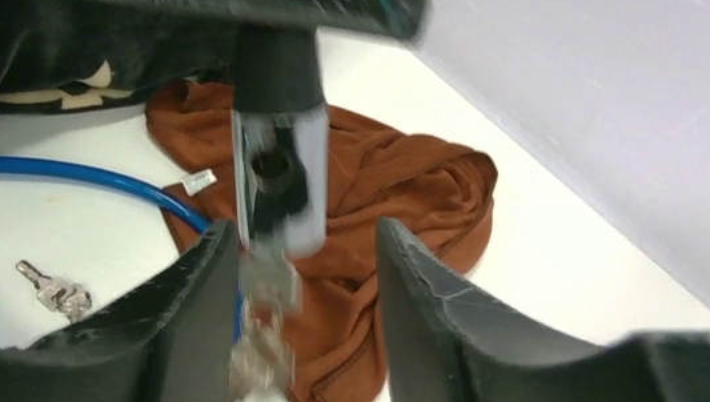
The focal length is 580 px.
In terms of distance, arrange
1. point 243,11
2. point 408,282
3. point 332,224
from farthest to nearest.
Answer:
point 332,224 > point 243,11 > point 408,282

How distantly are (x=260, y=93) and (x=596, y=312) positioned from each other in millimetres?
504

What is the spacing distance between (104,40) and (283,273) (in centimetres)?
32.8

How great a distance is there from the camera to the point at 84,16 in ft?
1.271

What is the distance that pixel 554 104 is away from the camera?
0.695m

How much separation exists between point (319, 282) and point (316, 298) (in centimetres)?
1.2

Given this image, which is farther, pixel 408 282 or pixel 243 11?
pixel 243 11

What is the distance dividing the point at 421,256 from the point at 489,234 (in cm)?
43.8

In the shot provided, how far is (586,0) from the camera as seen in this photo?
63.1cm

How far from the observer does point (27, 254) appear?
36.1 cm

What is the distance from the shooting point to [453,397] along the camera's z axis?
0.218 ft

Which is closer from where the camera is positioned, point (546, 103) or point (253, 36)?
point (253, 36)

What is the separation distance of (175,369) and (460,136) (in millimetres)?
615

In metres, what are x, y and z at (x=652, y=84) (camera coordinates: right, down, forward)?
(0.313, -0.124, 0.624)

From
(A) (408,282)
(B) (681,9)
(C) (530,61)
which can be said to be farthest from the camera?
(C) (530,61)

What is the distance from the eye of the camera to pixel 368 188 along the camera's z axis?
516mm

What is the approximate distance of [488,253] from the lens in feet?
1.802

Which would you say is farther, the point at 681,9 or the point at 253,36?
the point at 681,9

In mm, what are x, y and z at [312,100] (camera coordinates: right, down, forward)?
(-11, -25, 141)

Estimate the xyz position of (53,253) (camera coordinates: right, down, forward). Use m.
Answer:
(-0.199, 0.035, 0.369)

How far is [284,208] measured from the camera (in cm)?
15.0

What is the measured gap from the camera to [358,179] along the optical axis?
0.516 metres

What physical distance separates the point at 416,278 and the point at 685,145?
626 mm
